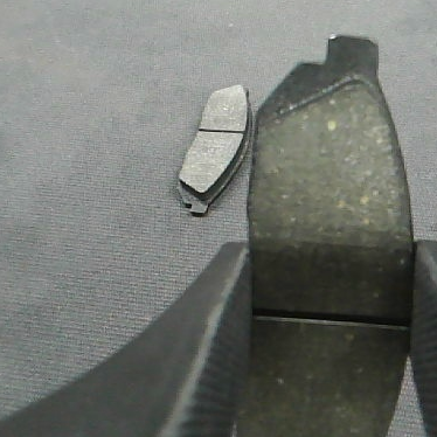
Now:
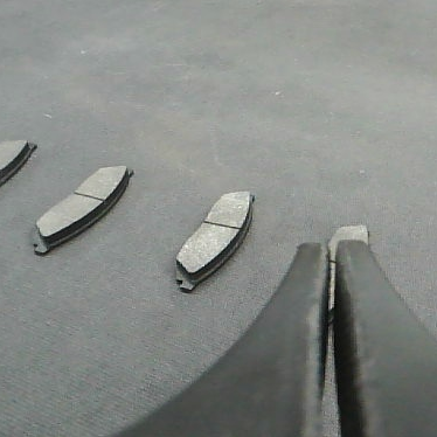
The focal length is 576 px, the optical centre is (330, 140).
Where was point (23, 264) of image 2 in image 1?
out of view
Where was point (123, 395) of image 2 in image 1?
out of view
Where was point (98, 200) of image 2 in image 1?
out of view
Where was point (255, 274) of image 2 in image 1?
[127, 161]
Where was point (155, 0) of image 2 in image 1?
out of view
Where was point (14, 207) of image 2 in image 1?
out of view
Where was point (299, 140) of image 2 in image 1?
[154, 2]
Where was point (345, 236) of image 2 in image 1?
[220, 100]
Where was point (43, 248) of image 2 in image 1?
out of view
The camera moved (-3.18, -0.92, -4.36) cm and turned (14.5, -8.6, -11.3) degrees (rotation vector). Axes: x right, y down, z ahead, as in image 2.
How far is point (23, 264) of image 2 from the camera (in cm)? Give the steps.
In image 1: out of view, so can't triangulate
Depth by eye ≈ 44.9 cm
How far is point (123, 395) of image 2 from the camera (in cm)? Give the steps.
In image 1: out of view, so can't triangulate
Depth by eye ≈ 36.2 cm
